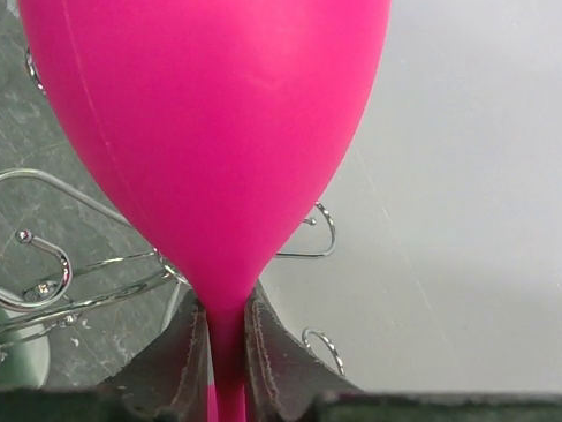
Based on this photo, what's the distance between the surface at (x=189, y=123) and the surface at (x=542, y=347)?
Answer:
69.2 centimeters.
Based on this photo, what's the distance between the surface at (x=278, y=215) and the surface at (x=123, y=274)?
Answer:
55.0 centimeters.
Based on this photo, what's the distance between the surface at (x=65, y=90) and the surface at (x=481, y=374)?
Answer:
72.6 centimeters.
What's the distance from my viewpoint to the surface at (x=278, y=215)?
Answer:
10.1 centimeters.
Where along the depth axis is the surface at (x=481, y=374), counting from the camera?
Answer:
69.5 centimeters.
